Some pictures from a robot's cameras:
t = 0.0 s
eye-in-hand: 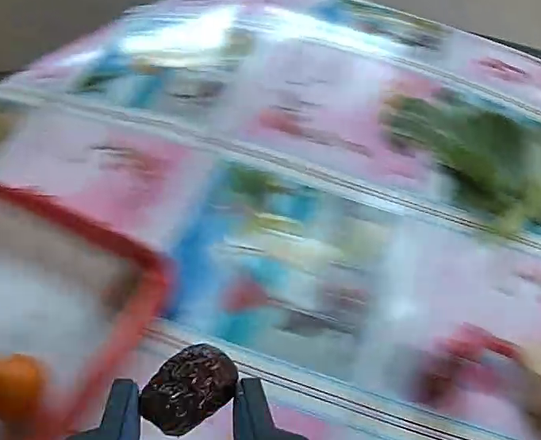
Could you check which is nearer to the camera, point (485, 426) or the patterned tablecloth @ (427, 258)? point (485, 426)
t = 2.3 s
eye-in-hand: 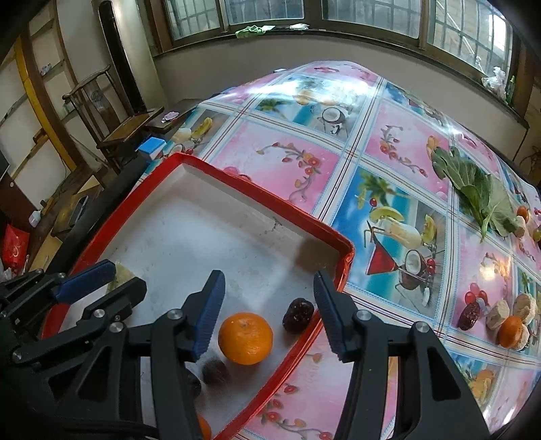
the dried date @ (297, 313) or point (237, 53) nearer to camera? dried date @ (297, 313)
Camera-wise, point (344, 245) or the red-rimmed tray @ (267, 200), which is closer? point (344, 245)
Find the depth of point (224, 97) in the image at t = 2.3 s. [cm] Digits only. 25.3
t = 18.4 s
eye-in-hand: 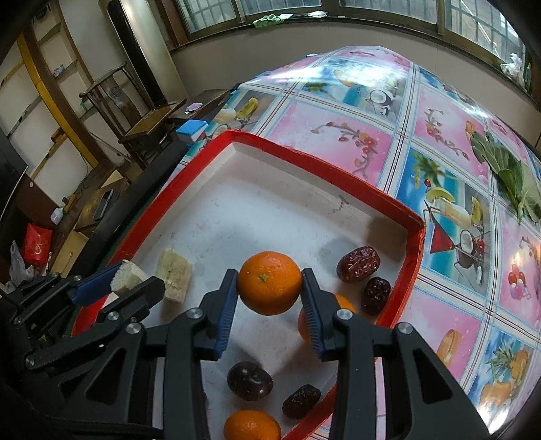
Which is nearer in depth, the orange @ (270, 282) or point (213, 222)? orange @ (270, 282)
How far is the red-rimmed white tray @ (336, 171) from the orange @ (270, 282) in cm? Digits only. 9.7
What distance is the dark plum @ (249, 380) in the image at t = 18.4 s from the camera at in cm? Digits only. 9.4
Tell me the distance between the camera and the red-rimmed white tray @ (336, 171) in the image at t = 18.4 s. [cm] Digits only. 14.7
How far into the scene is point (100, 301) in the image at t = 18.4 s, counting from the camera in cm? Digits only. 13.7
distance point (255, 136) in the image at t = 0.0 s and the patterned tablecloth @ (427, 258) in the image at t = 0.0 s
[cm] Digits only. 13.9
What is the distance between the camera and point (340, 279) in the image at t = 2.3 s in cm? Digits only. 12.4
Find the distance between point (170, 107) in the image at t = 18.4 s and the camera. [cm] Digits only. 112.5
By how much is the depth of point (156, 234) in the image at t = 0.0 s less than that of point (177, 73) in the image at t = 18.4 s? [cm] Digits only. 96.8
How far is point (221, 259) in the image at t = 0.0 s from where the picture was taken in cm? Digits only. 26.9
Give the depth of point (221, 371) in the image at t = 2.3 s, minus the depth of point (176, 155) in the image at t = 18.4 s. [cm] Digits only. -14.3
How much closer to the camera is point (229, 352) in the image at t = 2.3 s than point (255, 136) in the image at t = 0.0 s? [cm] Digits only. 22.2
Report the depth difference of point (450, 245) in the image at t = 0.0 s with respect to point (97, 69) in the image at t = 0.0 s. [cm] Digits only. -9.9
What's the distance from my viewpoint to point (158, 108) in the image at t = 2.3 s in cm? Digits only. 113.3
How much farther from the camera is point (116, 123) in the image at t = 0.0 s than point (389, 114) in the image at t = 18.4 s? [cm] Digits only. 15.0
